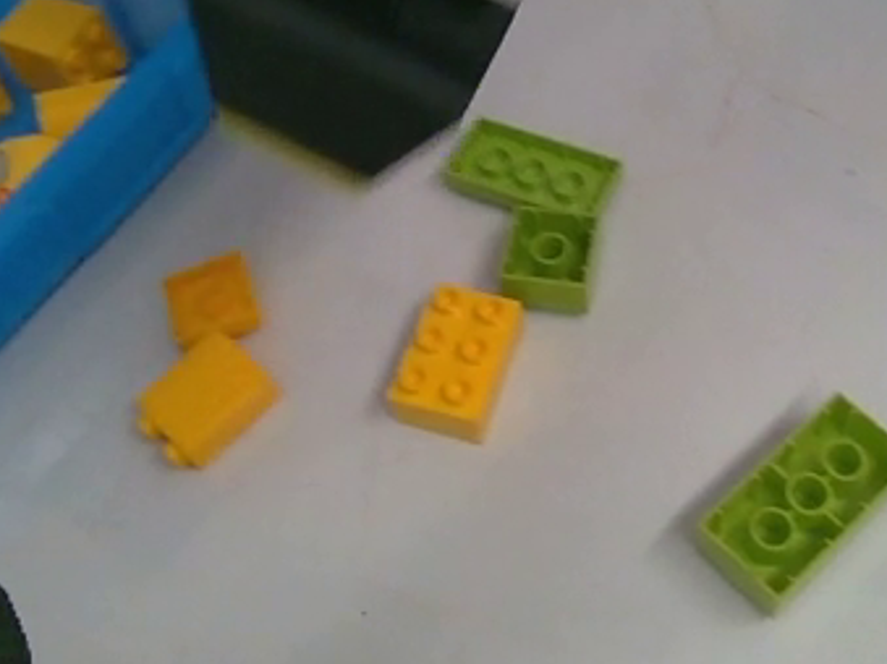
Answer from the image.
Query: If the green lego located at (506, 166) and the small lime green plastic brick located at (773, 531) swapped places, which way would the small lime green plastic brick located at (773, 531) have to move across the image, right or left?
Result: left
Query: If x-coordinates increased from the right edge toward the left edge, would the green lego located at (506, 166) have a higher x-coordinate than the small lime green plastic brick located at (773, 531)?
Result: yes
